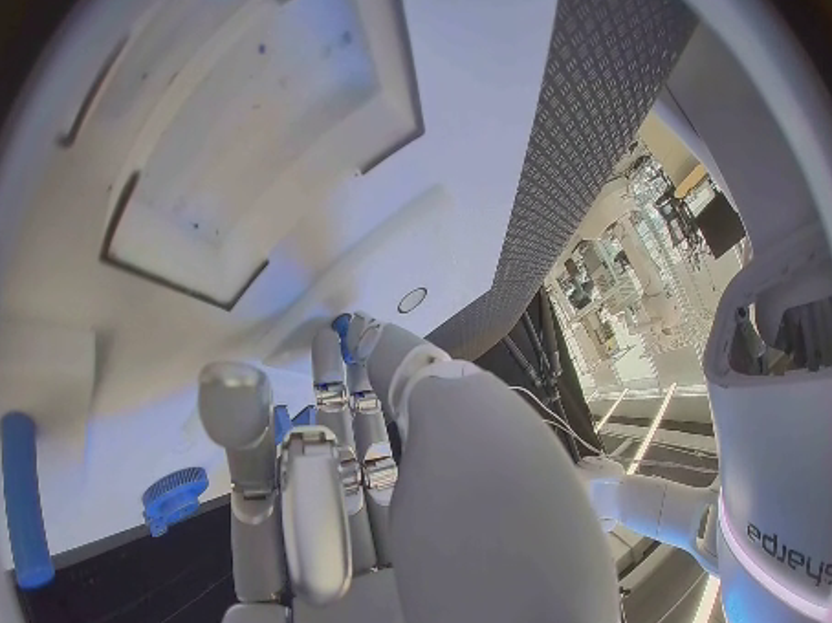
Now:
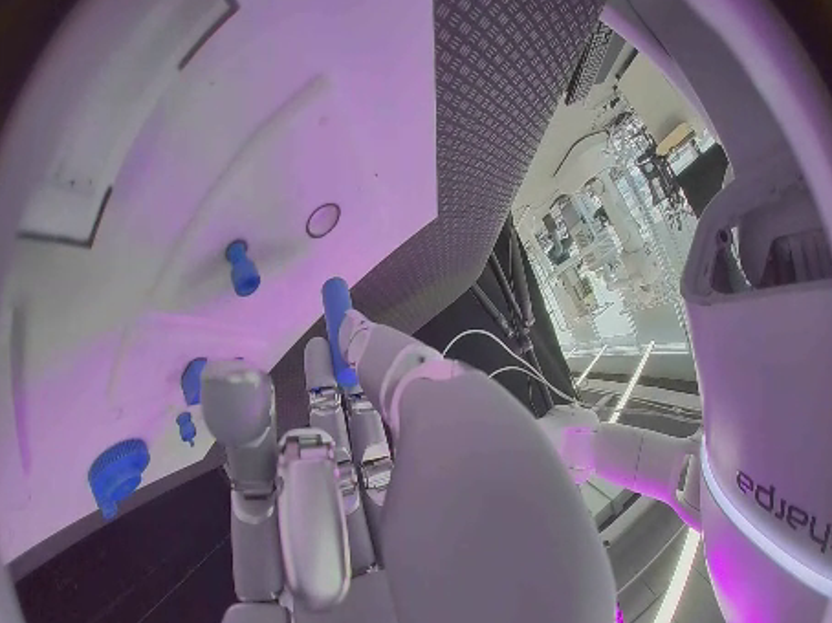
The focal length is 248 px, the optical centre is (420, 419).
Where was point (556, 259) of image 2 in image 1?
[577, 302]
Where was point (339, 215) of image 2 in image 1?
[425, 296]
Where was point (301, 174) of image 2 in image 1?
[405, 262]
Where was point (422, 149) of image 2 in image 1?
[494, 238]
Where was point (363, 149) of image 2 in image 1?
[454, 242]
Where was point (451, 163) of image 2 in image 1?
[511, 246]
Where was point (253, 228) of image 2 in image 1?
[358, 303]
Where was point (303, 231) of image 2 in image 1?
[395, 309]
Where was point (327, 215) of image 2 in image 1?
[416, 296]
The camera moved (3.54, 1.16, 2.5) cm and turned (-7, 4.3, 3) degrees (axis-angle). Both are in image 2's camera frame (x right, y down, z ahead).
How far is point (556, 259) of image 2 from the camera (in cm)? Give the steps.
Same point in image 1: (577, 302)
Lens distortion: too large to triangulate
Depth ≈ 298.7 cm
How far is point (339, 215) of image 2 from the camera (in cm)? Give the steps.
Same point in image 1: (425, 296)
Lens distortion: too large to triangulate
Depth ≈ 12.7 cm
